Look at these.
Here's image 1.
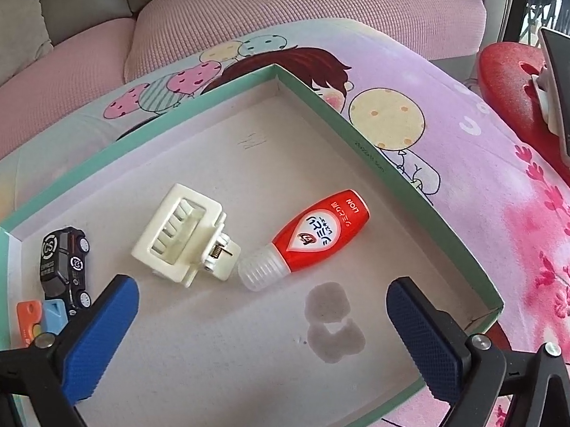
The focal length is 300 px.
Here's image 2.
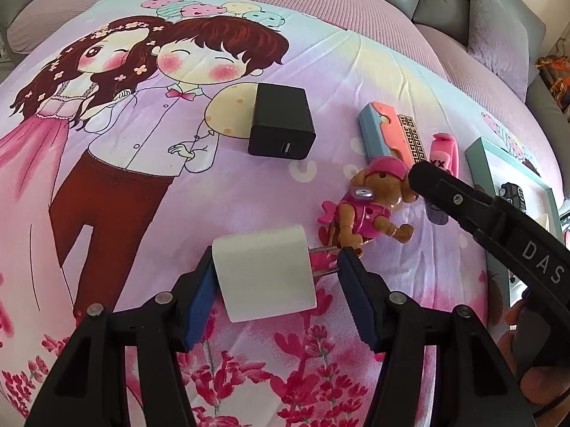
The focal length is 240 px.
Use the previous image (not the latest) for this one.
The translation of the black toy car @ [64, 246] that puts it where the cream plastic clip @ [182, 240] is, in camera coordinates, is 0.092 m to the right, 0.011 m up and 0.013 m back.
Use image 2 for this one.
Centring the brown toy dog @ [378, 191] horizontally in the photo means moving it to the left.
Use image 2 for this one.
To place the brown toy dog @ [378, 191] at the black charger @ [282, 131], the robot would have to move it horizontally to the left in the image.
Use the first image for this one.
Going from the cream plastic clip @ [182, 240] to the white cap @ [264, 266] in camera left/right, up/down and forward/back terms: 0.044 m to the right, 0.011 m down and 0.011 m back.
